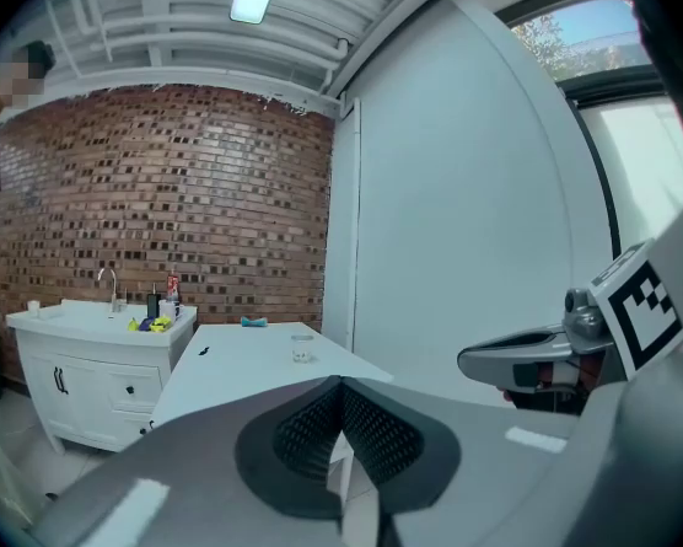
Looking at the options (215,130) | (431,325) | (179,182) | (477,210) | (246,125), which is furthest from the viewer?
(246,125)

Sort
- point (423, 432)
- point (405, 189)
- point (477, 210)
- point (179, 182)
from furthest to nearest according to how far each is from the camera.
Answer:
point (179, 182) > point (405, 189) > point (477, 210) > point (423, 432)

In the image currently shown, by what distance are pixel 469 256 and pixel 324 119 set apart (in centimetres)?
166.3

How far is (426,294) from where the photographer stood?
62.6cm

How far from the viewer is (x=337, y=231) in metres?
1.225

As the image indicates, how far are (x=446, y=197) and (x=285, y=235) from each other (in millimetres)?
975

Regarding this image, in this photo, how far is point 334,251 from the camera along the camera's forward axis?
1.232m

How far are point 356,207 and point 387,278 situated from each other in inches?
18.50

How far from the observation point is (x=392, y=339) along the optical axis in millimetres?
742

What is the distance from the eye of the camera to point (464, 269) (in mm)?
511

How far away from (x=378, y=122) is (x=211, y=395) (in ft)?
4.577

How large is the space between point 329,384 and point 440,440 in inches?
2.63

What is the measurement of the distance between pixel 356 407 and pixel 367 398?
13 millimetres

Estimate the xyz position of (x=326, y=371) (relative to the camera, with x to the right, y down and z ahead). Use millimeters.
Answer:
(-45, 290, 502)

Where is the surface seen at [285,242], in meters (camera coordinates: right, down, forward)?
(-0.374, -0.209, 1.211)

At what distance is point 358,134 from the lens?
1.066 metres

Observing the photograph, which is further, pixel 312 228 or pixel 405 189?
pixel 312 228

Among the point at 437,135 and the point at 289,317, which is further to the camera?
the point at 289,317

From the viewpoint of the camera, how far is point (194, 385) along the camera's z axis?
0.328 metres

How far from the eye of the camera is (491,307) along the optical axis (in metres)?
0.427

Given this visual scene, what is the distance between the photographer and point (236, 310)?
41.02 inches

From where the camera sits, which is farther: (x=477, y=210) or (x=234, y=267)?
(x=234, y=267)

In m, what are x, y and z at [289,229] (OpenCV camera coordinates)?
(-0.354, -0.304, 1.224)
